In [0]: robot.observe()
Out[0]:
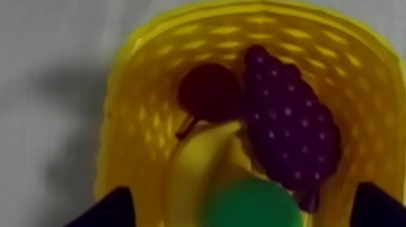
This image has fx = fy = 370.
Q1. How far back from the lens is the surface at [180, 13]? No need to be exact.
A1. Approx. 256 mm.

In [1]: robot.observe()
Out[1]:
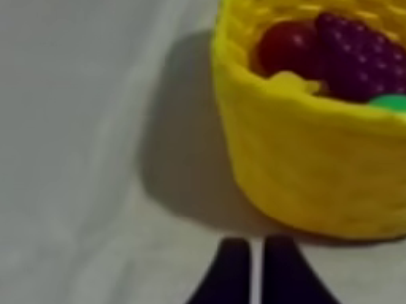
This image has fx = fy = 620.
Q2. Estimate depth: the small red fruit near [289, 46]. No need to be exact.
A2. Approx. 476 mm.

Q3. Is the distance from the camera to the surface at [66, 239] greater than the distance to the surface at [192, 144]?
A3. No.

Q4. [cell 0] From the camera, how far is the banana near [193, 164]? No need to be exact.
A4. Approx. 315 mm.

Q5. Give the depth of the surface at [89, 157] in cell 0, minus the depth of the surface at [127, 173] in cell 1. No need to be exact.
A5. -65 mm.

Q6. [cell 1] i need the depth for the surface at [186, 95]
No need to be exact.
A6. Approx. 487 mm.

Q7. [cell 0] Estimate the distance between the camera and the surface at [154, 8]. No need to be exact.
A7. Approx. 369 mm.

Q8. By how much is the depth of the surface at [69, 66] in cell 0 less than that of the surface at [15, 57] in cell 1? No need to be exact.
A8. 162 mm.

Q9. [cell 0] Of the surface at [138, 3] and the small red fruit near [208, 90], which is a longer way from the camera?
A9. The surface at [138, 3].

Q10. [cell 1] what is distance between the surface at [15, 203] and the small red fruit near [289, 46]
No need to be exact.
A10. Approx. 240 mm.

